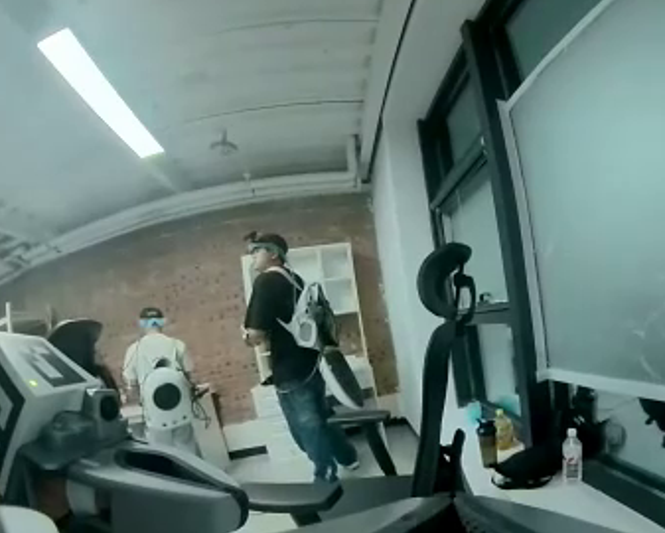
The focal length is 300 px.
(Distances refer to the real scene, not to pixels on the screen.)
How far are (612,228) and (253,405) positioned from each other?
3282mm

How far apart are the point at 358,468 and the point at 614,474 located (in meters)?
1.938

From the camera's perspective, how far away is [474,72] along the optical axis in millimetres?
1296

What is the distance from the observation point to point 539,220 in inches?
40.22

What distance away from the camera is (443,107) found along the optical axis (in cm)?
205.4

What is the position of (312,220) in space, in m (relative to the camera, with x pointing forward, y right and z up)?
(3.369, -0.212, 0.485)

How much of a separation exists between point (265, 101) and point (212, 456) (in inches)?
116.71

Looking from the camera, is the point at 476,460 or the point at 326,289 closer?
the point at 476,460

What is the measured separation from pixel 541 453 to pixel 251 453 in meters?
2.917

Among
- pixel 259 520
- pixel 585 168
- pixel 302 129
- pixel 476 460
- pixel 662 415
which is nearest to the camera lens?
pixel 662 415

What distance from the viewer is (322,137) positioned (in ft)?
9.926

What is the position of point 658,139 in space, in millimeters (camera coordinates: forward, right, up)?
(476, 765, 411)

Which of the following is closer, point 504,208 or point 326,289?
point 504,208

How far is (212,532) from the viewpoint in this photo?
0.425 feet

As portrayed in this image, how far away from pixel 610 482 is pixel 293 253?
294.5 centimetres

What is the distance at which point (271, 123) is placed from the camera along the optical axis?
2749mm

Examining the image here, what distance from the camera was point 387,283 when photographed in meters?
2.790

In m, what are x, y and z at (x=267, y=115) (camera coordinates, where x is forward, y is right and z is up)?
(2.639, -0.589, 1.251)

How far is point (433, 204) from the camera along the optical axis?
205.8cm

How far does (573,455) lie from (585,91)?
1.278 m

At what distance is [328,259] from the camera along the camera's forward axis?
9.960ft

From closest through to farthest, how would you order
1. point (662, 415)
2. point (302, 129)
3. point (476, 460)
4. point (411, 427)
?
point (662, 415), point (476, 460), point (411, 427), point (302, 129)

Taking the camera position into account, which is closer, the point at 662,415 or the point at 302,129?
the point at 662,415
